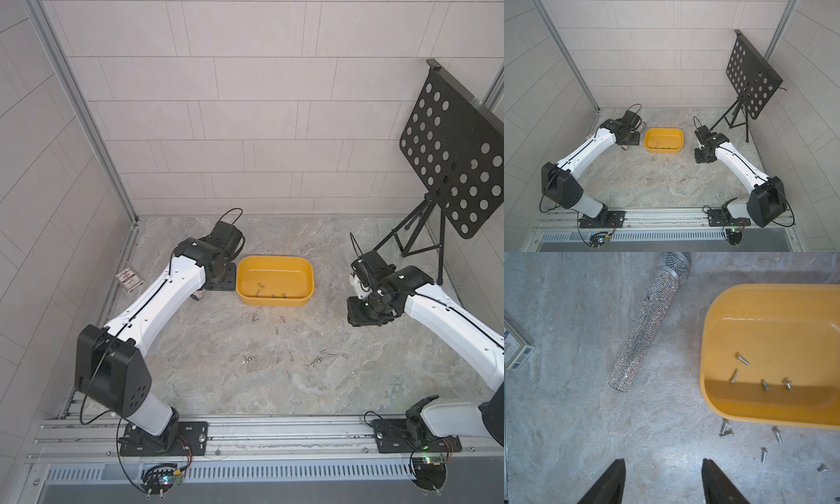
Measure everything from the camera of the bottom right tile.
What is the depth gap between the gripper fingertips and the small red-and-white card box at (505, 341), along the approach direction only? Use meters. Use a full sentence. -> The gripper's remaining advance to be level with the small red-and-white card box at (505, 341) is 0.201 m.
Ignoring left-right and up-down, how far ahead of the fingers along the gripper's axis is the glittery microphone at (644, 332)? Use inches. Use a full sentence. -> Depth-wise, along the approach, the glittery microphone at (644, 332) lies in front of the fingers by 6.5 in.
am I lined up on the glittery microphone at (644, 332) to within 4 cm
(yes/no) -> No
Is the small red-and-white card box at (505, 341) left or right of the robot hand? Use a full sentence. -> The small red-and-white card box at (505, 341) lies to the gripper's left.
